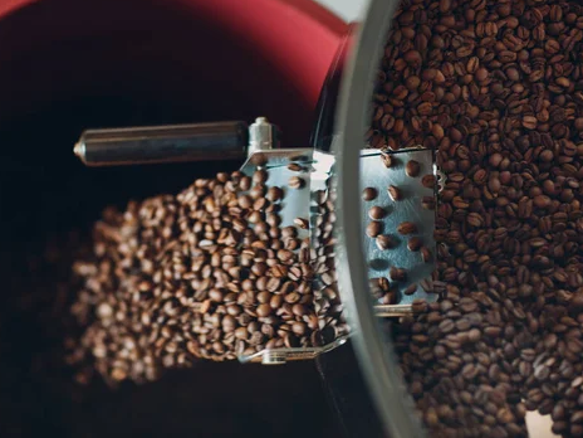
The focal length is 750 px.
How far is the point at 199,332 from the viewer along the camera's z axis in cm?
78

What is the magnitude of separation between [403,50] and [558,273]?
0.21 m

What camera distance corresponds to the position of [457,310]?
581 millimetres

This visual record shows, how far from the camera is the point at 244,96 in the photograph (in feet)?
2.70

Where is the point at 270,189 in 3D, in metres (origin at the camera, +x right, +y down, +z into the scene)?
(-0.02, -0.03, 0.68)

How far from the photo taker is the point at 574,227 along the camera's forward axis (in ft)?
2.01

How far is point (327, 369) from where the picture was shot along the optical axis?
625 mm

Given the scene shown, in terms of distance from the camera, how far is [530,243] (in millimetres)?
605

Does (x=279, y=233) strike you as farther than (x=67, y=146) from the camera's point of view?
No

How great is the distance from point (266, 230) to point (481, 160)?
201 mm

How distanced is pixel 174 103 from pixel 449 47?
38 cm

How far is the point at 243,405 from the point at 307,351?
1.05 feet

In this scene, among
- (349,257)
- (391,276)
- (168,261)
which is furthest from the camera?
(168,261)

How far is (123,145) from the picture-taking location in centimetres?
66

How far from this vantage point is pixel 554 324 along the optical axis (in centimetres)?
59

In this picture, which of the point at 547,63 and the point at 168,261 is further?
the point at 168,261

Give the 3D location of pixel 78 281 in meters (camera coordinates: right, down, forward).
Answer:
(-0.27, 0.08, 0.94)

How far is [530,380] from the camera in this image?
579mm

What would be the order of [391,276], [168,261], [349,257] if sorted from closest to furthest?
1. [349,257]
2. [391,276]
3. [168,261]

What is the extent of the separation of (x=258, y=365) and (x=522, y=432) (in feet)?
1.37

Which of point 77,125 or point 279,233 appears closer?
point 279,233

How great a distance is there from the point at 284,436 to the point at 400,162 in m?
0.45

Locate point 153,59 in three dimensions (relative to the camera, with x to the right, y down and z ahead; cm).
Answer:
(-15, -17, 81)
